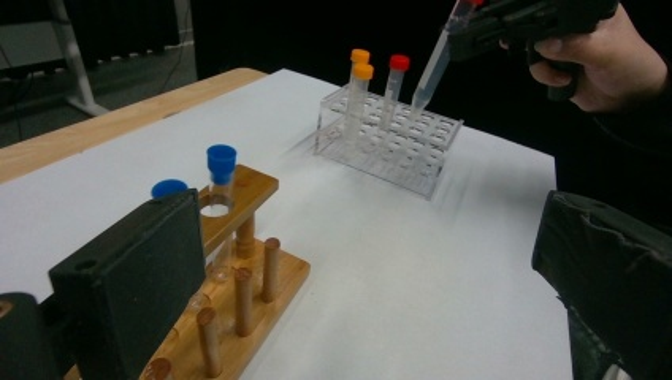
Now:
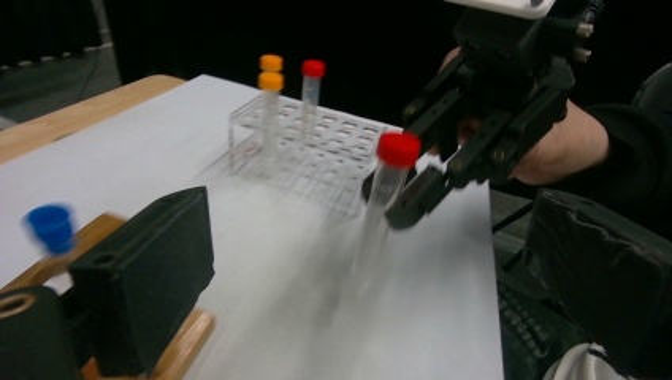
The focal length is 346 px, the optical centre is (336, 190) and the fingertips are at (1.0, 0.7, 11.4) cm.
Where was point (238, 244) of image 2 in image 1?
[323, 213]
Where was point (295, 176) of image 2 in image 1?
[373, 159]
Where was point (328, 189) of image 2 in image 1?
[404, 173]
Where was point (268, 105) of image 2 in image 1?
[355, 93]
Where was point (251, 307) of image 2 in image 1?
[338, 264]
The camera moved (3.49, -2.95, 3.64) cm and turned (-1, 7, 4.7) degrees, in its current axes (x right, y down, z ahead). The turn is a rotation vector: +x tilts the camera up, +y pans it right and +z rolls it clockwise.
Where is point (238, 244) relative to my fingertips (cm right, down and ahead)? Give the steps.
In image 1: (323, 213)
Lens distortion: small
With the camera's turn undone = (323, 213) rotated by (1, -7, -4.7) degrees = (282, 210)
Disparity in x = 282 - 238 = 44 px
Pixels from centre = 282 - 336 = -54 px
Depth = (focal length * move right - pixels from centre * move ahead) / disparity = (346 * 3.49 - (-54) * 3.64) / 44 = (1207.54 - (-196.56)) / 44 = 1404.1 / 44 = 31.9 cm
Right of the camera = (x - centre x) * depth / focal length = (238 - 336) * 31.9 / 346 = -9.0 cm
Down from the camera = (y - centre y) * depth / focal length = (244 - 190) * 31.9 / 346 = 5.0 cm
From the fingertips = (right, down, depth) - fingertips = (-9.0, 5.0, 31.9) - (1.0, 0.7, 11.4) = (-10.0, 4.3, 20.5) cm
Between the fingers? no
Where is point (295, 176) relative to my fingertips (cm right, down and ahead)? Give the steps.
In image 1: (373, 159)
Lens distortion: small
With the camera's turn undone = (373, 159) rotated by (1, -7, -4.7) degrees = (328, 152)
Disparity in x = 328 - 295 = 33 px
Pixels from centre = 328 - 336 = -8 px
Depth = (focal length * move right - pixels from centre * move ahead) / disparity = (346 * 3.49 - (-8) * 3.64) / 33 = (1207.54 - (-29.12)) / 33 = 1236.66 / 33 = 37.5 cm
Right of the camera = (x - centre x) * depth / focal length = (295 - 336) * 37.5 / 346 = -4.4 cm
Down from the camera = (y - centre y) * depth / focal length = (176 - 190) * 37.5 / 346 = -1.5 cm
From the fingertips = (right, down, depth) - fingertips = (-4.4, -1.5, 37.5) - (1.0, 0.7, 11.4) = (-5.4, -2.2, 26.1) cm
Between the fingers? no
